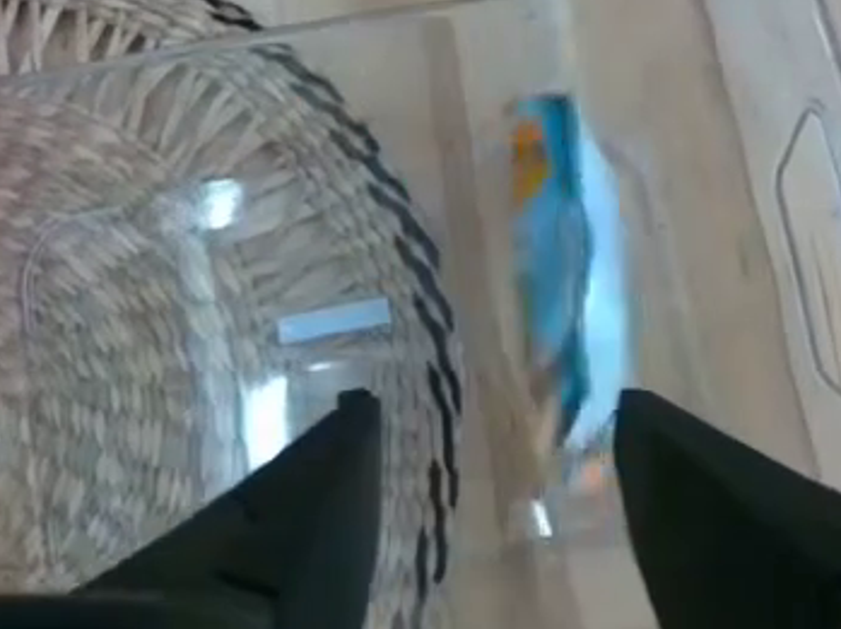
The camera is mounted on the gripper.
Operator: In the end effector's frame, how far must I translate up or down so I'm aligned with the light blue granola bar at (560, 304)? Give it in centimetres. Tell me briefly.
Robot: Move the gripper 4.2 cm down.
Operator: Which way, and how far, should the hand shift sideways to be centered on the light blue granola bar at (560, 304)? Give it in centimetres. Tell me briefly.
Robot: 3.1 cm right, roughly.
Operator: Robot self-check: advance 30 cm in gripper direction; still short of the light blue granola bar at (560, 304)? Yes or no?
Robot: No.
